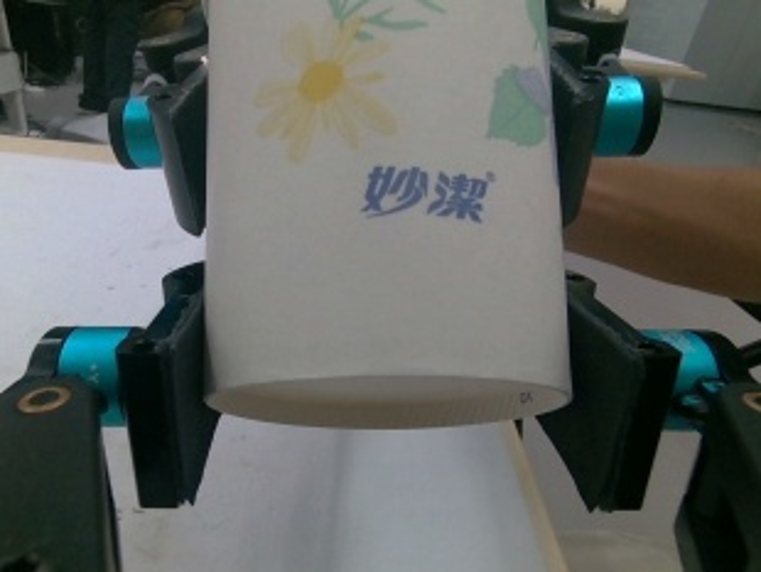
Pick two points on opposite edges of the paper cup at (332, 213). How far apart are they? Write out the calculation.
True size ≈ 5.0 cm
Endpoints: (209, 213), (558, 213)
Apparent size = 558 - 209 = 349 px
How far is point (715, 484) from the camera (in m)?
0.067
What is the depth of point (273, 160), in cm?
7.0
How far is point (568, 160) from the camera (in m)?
0.104
